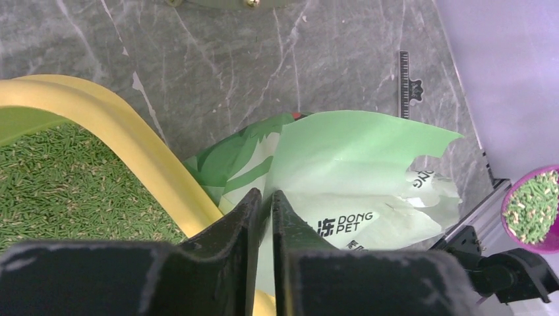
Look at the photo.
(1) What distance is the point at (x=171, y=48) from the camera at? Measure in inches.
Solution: 13.5 inches
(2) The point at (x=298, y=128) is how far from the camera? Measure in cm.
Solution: 14.2 centimeters
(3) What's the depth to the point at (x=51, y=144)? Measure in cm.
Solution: 27.3 centimeters
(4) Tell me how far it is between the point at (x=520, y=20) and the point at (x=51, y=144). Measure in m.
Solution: 0.765 meters
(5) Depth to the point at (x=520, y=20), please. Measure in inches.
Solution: 20.9 inches
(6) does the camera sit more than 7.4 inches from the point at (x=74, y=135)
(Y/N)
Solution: Y
